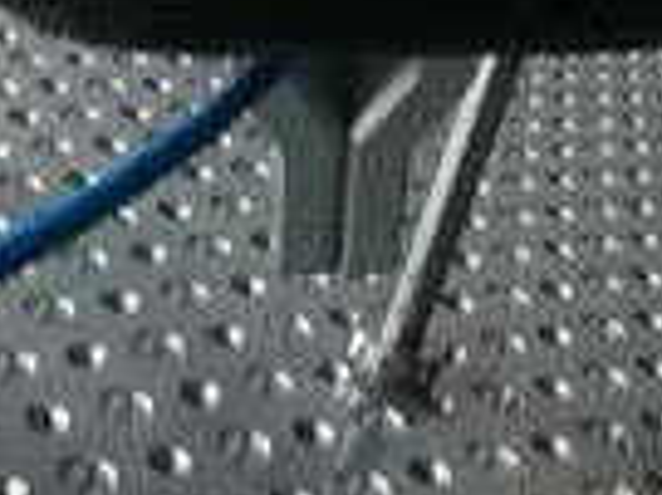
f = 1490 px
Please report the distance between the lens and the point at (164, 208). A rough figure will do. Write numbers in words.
Thirty centimetres

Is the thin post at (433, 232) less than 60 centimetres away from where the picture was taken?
Yes

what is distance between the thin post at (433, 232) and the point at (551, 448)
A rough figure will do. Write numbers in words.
Four centimetres

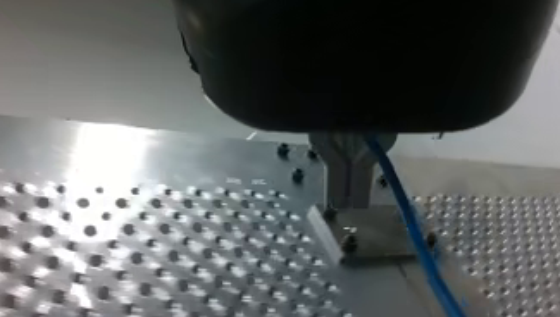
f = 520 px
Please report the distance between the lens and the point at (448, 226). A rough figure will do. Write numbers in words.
Forty-three centimetres

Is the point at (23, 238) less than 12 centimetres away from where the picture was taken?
No

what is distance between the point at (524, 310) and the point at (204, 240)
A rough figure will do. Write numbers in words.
Twenty-five centimetres

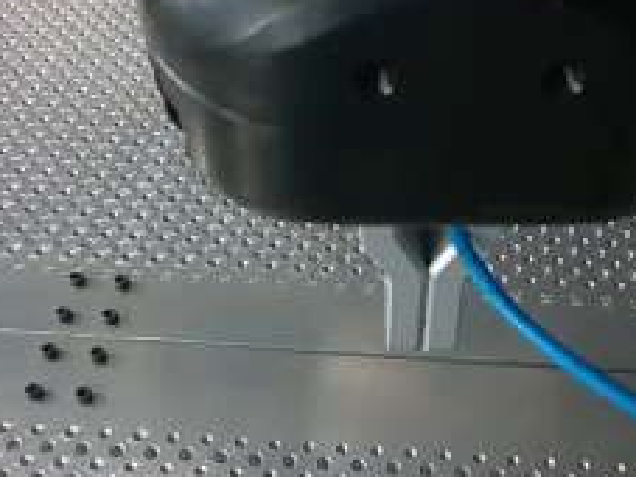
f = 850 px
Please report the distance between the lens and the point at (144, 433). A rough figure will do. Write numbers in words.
Fifty centimetres

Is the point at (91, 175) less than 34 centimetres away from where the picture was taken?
No

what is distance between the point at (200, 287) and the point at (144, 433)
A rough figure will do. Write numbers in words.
Eleven centimetres

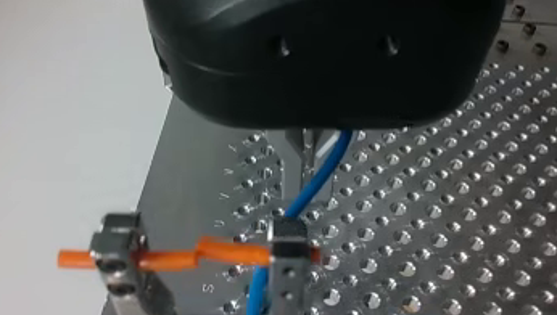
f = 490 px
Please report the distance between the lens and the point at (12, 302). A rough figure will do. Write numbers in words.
Twenty-four centimetres

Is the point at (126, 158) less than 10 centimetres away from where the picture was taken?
No

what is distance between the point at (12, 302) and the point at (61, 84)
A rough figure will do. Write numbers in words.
Eighteen centimetres

